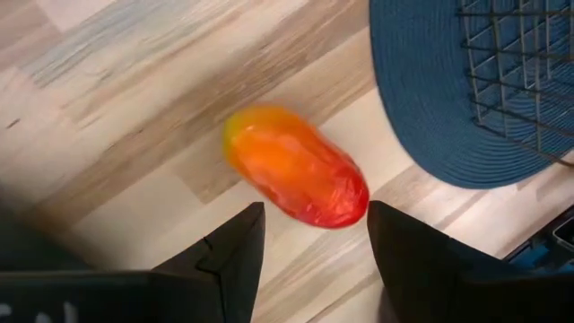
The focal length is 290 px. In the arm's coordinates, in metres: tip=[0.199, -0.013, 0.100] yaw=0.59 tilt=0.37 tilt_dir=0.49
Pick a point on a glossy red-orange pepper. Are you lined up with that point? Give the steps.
Glossy red-orange pepper: pixel (296, 166)
Spot straight below the gripper: (269, 160)
Error right in the picture ≈ 0.015 m
Error up in the picture ≈ -0.005 m
Picture right, in the arm's axes = (cos(yaw), sin(yaw)) = (cos(0.59), sin(0.59)) = (0.831, 0.556)
Picture up, in the arm's axes = (-sin(yaw), cos(yaw)) = (-0.556, 0.831)
Move = error right × picture right + error up × picture up = 0.015 × (0.831, 0.556) + (-0.005) × (-0.556, 0.831) = (0.015, 0.004) m
New position = tip + move = (0.199, -0.013) + (0.015, 0.004) = (0.214, -0.009) m
Length of the move = √(0.015² + 0.004²) = 0.016 m
Lined up (within 0.02 m)? 0.016 < 0.02, so yes
